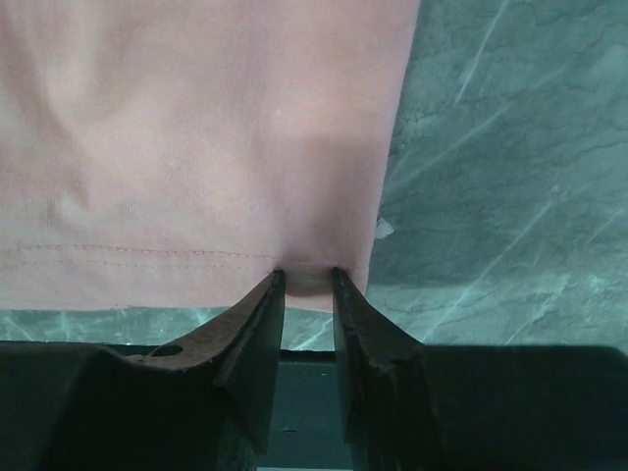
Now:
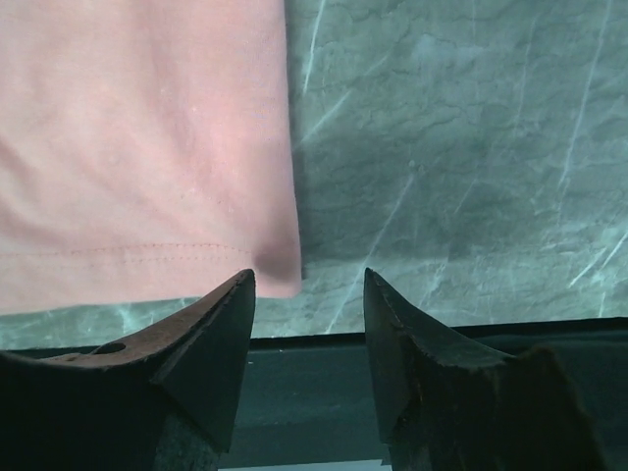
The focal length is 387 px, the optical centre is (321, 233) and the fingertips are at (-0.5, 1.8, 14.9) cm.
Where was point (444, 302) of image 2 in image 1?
[544, 331]
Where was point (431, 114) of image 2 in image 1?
[594, 136]
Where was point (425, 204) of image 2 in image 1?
[556, 232]
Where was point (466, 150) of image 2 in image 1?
[621, 178]
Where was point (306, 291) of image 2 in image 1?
[400, 311]
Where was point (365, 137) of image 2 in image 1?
[511, 157]
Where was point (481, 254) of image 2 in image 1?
[600, 287]
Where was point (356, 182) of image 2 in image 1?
[487, 204]
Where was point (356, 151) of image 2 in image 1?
[496, 172]
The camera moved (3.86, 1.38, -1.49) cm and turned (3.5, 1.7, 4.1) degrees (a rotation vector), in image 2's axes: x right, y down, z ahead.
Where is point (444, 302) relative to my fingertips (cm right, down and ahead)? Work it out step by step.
Same point in image 1: (544, 331)
Lens distortion: small
With the camera's turn undone = (544, 331) rotated by (-3.5, -1.7, -4.1) degrees = (540, 339)
Shift in x = 540 - 444 = 96 px
Pixels from centre = 540 - 321 = 219 px
Depth = (focal length * move right - pixels from centre * move ahead) / shift = (387 * 3.86 - 219 * (-1.49)) / 96 = (1493.82 - (-326.31)) / 96 = 1820.13 / 96 = 19.0 cm
Right of the camera = (x - centre x) * depth / focal length = (444 - 321) * 19.0 / 387 = 6.0 cm
Down from the camera = (y - centre y) * depth / focal length = (302 - 233) * 19.0 / 387 = 3.4 cm
From the fingertips = (right, down, depth) - fingertips = (6.0, 3.4, 19.0) - (-0.5, 1.8, 14.9) = (6.5, 1.6, 4.1) cm
Between the fingers? no
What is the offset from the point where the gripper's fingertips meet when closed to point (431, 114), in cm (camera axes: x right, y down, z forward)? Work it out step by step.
Same point in image 1: (594, 136)
Lens distortion: small
With the camera's turn undone = (594, 136) rotated by (-3.5, -1.7, -4.1) degrees = (567, 144)
Shift in x = 567 - 431 = 136 px
Pixels from centre = 567 - 321 = 246 px
Depth = (focal length * move right - pixels from centre * move ahead) / shift = (387 * 3.86 - 246 * (-1.49)) / 136 = (1493.82 - (-366.54)) / 136 = 1860.36 / 136 = 13.7 cm
Right of the camera = (x - centre x) * depth / focal length = (431 - 321) * 13.7 / 387 = 3.9 cm
Down from the camera = (y - centre y) * depth / focal length = (114 - 233) * 13.7 / 387 = -4.2 cm
From the fingertips = (right, down, depth) - fingertips = (3.9, -4.2, 13.7) - (-0.5, 1.8, 14.9) = (4.4, -6.0, -1.2) cm
Between the fingers? no
